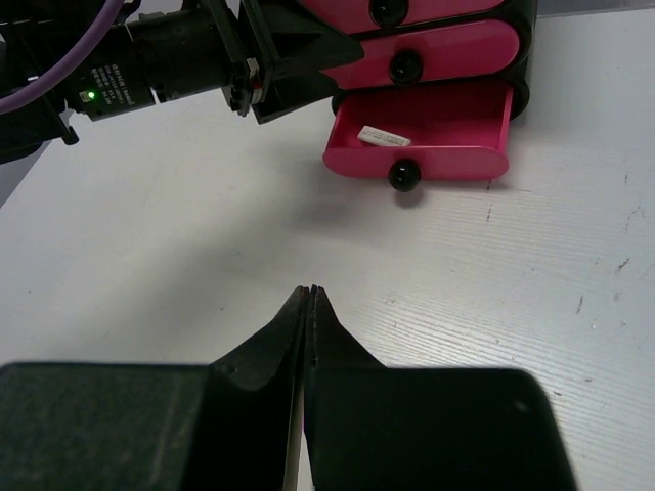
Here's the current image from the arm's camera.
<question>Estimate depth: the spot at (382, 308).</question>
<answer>approx. 0.357 m</answer>
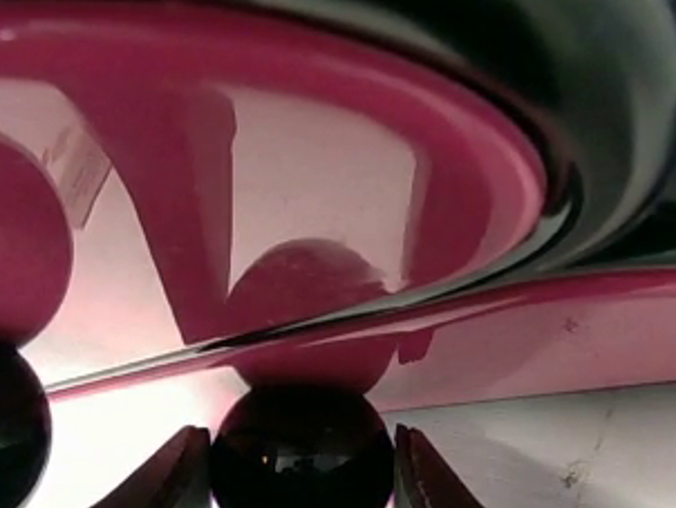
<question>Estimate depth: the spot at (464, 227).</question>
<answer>approx. 0.065 m</answer>
